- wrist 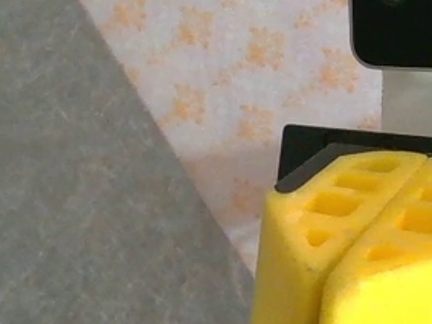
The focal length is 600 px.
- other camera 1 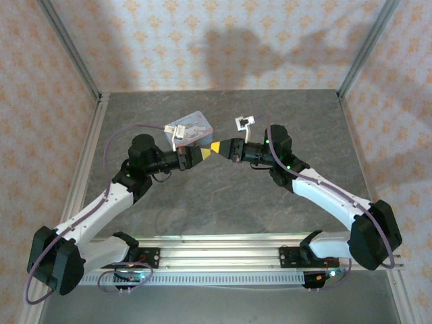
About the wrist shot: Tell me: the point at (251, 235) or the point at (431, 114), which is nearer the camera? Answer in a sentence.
Depth-wise, of the point at (251, 235) and the point at (431, 114), the nearer is the point at (431, 114).
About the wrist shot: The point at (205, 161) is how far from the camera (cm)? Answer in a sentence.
The camera's distance to the point at (205, 161) comes out to 79.9 cm.
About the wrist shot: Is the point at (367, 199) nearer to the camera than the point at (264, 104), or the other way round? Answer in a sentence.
Of the point at (264, 104) and the point at (367, 199), nearest the camera position is the point at (367, 199).
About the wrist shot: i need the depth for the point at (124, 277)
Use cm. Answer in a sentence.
The camera's distance to the point at (124, 277) comes out to 54.7 cm.
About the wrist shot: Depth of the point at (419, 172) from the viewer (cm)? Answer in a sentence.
The point at (419, 172) appears at a camera distance of 12.7 cm.
